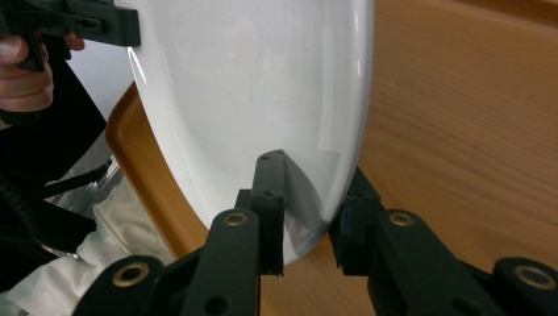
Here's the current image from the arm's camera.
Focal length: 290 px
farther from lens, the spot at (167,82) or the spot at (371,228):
The spot at (167,82).
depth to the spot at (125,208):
33 centimeters.
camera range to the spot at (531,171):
14 centimeters.
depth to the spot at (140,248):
31 centimeters.
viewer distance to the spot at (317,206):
9 centimeters.
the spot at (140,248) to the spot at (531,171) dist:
34 centimeters.
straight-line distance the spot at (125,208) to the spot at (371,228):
33 centimeters.
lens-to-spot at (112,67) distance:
37 centimeters.
